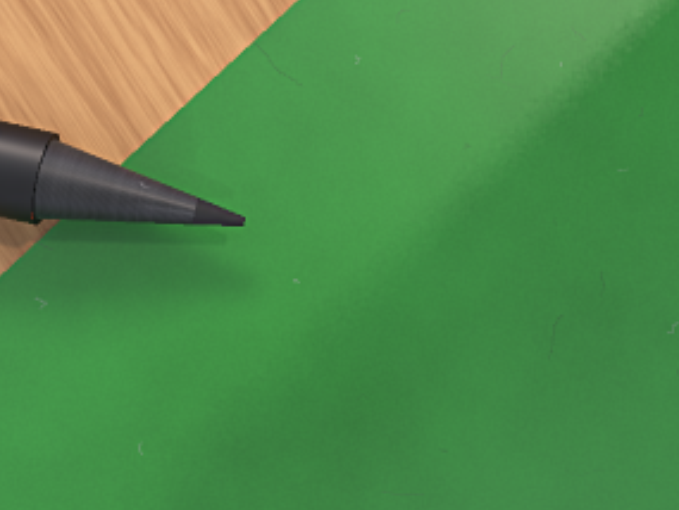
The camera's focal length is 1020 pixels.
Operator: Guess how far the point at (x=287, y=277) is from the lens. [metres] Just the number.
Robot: 0.210
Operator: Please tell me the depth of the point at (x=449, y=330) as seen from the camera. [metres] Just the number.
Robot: 0.212
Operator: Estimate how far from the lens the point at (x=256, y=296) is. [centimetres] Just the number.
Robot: 20.9
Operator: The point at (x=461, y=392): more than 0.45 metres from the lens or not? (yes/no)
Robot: no
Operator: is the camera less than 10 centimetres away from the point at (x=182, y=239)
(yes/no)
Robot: no
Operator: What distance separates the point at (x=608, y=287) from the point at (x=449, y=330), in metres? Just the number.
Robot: 0.035
